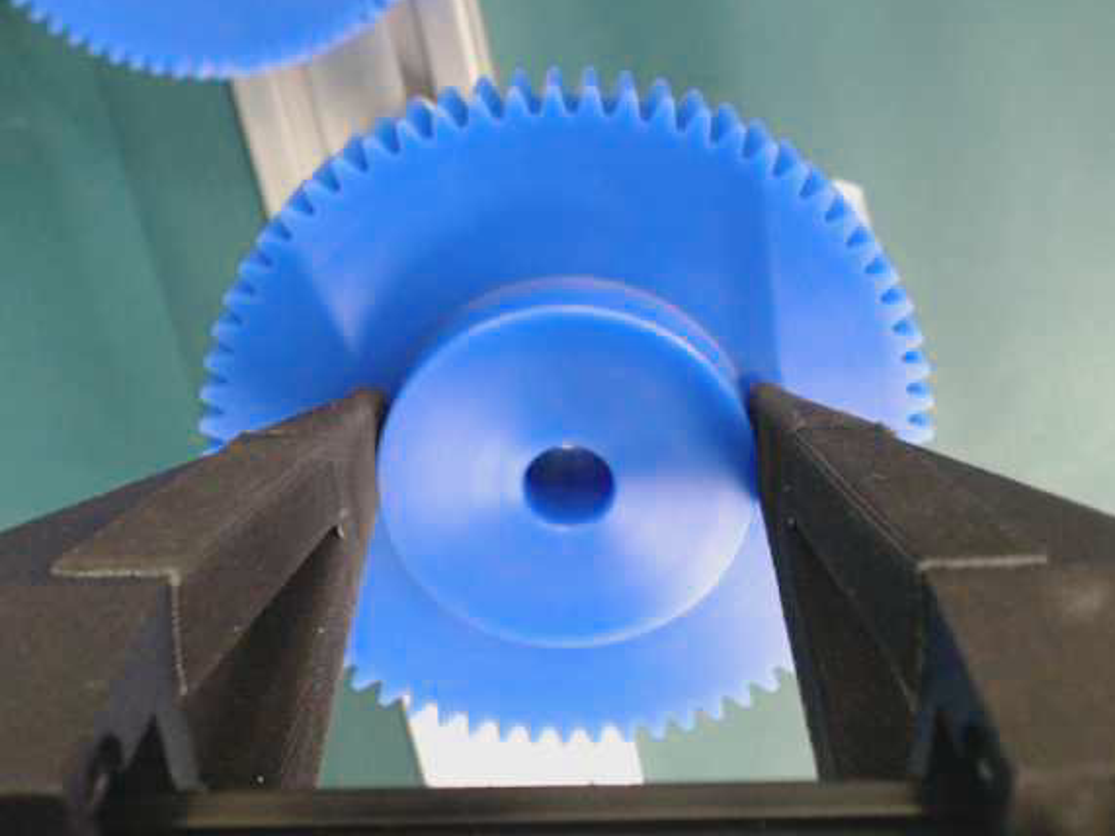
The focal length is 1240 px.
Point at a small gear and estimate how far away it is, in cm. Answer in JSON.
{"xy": [567, 274], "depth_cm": 16.1}
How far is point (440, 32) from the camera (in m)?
0.310
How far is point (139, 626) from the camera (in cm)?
9.5
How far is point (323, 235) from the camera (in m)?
0.159
